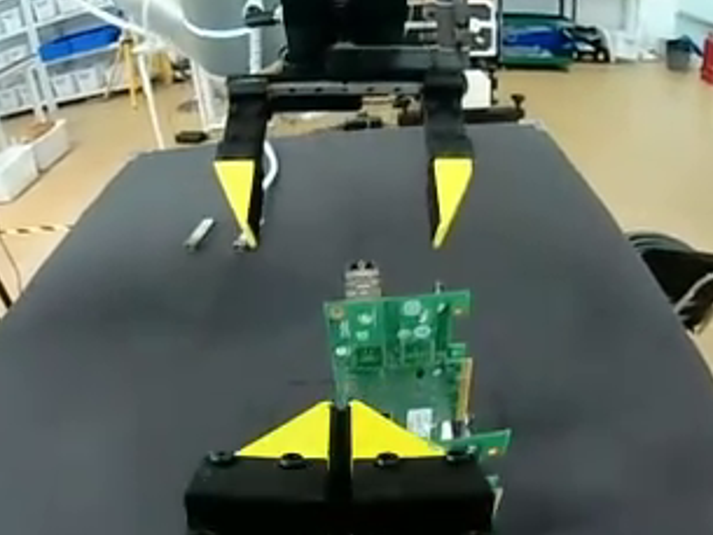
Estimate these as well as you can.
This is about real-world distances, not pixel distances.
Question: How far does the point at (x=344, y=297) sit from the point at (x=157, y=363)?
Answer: 6.9 inches

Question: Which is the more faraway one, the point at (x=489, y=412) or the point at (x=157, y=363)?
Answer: the point at (x=157, y=363)

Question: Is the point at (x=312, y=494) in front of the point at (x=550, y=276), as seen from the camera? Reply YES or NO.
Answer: YES

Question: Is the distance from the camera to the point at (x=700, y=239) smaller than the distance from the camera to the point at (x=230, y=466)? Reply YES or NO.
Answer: NO

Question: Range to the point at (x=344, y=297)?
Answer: 17.5 inches

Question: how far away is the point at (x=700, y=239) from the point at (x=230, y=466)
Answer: 80.4 inches

